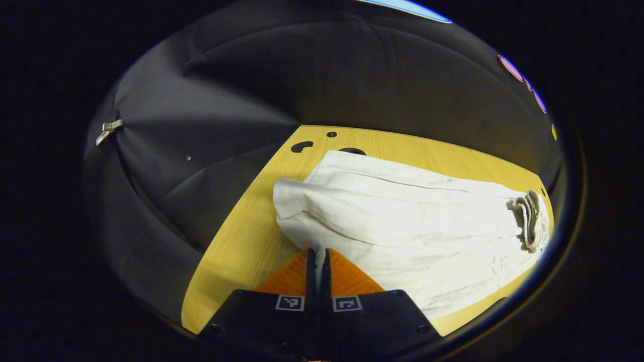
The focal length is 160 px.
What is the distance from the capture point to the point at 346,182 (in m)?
0.216

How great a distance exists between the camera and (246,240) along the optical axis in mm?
163

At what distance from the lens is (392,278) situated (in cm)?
11.6

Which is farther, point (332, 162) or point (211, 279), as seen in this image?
point (332, 162)

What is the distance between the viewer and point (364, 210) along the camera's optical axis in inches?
6.64

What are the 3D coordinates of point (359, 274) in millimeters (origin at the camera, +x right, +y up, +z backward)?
(26, -70, -93)

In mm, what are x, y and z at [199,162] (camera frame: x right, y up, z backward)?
(-318, 66, -328)

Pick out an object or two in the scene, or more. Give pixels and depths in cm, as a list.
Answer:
- white trousers (402, 221): 16.3 cm

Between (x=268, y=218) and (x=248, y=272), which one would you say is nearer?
(x=248, y=272)

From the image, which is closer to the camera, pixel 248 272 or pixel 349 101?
pixel 248 272

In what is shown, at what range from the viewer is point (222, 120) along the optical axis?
0.298 metres

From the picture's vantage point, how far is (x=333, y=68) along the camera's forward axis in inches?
8.36

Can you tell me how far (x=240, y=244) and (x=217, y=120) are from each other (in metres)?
0.320

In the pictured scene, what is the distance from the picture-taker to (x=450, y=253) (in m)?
0.123

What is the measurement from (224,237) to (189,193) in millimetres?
296

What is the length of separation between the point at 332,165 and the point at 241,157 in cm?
26.8

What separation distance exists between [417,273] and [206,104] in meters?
0.492

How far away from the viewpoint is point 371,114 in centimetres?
29.9
